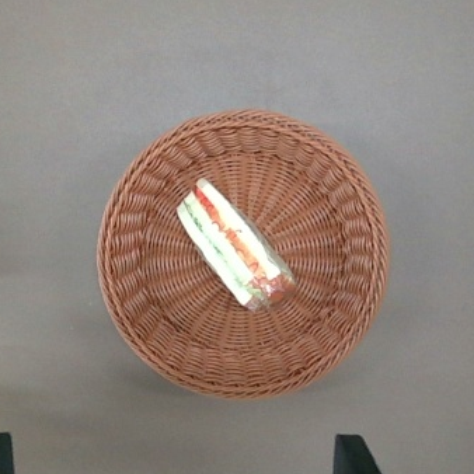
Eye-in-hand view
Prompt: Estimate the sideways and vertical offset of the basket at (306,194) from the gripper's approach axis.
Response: Right: 10.8 cm and up: 6.1 cm.

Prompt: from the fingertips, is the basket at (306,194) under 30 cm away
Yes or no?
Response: No.

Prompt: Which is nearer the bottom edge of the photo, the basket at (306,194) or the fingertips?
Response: The fingertips.

